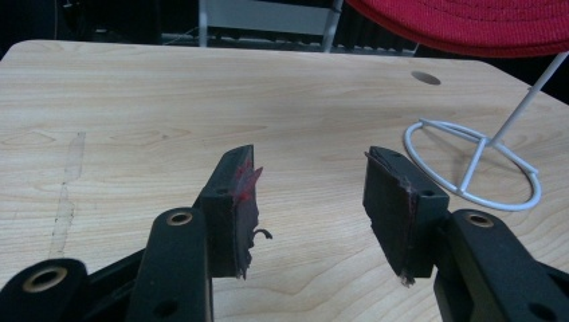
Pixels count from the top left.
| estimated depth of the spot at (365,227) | 21.1 cm |
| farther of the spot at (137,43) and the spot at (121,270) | the spot at (137,43) |
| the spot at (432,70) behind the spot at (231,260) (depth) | 43.7 cm |
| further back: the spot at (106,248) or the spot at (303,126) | the spot at (303,126) |
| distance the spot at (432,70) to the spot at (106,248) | 54.8 cm |
